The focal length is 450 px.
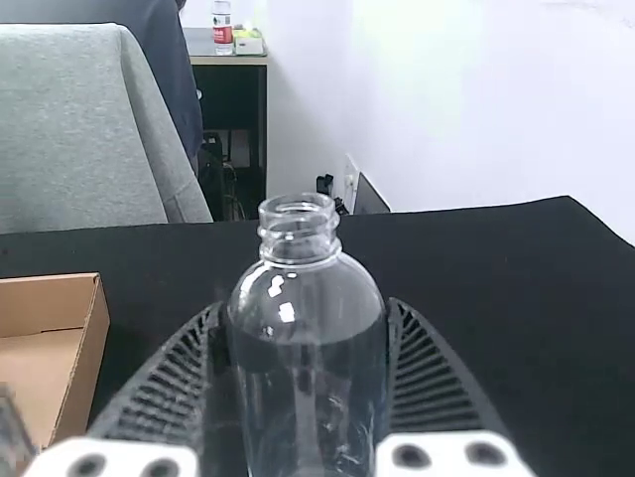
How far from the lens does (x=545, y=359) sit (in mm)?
336

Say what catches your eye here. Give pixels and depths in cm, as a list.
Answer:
- uncapped bottle (302,337): 10.8 cm

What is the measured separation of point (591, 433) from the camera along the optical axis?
285mm

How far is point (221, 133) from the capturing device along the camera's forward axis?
1447mm

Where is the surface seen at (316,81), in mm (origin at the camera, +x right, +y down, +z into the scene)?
(9, -433, 1291)

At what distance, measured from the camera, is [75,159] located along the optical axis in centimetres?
50.1

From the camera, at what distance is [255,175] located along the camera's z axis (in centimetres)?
151.0

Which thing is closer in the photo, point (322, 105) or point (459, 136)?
point (459, 136)

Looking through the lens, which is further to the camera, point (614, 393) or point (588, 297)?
point (588, 297)

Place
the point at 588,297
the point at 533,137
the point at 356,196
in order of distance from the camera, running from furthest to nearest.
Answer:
the point at 356,196
the point at 533,137
the point at 588,297

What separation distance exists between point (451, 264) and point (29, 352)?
1.186ft

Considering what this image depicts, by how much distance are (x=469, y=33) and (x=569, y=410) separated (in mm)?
581

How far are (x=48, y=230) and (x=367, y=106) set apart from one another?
0.782 m

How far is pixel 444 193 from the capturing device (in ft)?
2.719

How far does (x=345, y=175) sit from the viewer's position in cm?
131.6

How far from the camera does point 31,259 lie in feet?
1.398

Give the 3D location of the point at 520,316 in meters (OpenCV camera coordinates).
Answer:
(0.172, 0.069, 0.373)

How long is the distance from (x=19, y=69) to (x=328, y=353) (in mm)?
506
